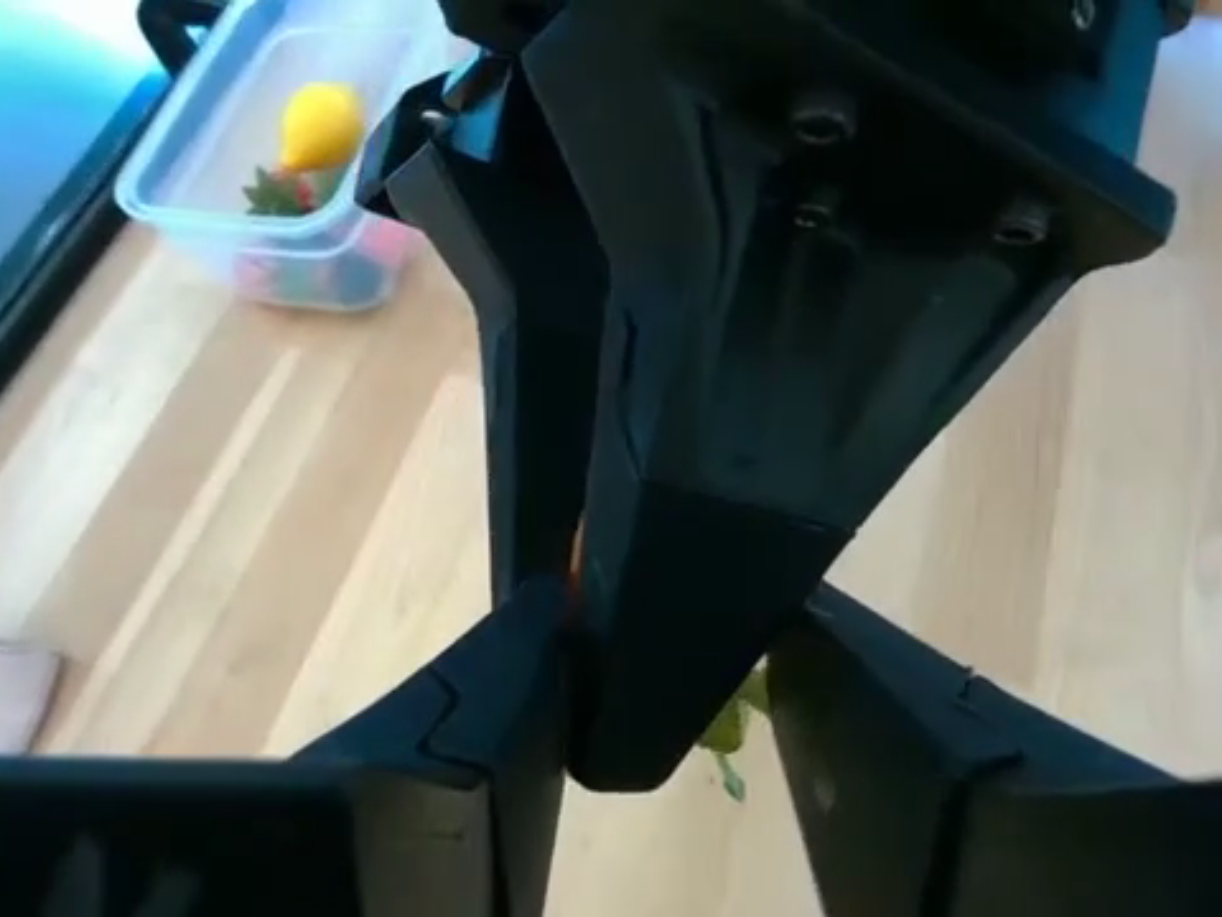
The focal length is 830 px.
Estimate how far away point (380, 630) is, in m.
0.348
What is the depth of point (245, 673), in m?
0.347
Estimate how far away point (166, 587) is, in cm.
37.1
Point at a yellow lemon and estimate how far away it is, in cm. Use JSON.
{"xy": [319, 131], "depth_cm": 45.1}
